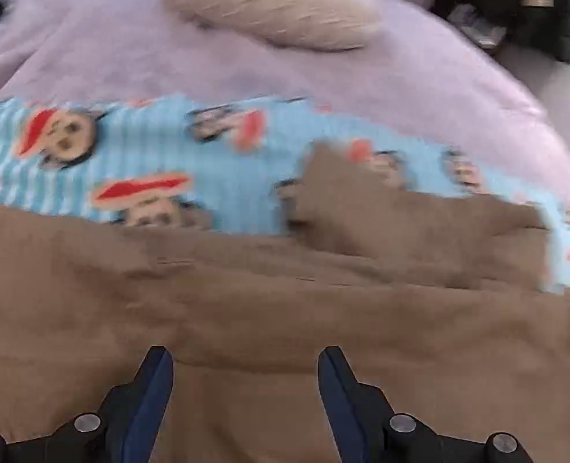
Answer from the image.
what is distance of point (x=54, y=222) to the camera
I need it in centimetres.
roughly 14.0 centimetres

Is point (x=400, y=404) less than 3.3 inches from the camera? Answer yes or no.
no

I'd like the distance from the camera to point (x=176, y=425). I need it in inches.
roughly 5.0 inches

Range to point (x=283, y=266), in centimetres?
roughly 17.8 centimetres

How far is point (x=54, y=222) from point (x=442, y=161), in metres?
roughly 0.380 metres

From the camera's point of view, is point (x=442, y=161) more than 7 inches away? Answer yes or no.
yes

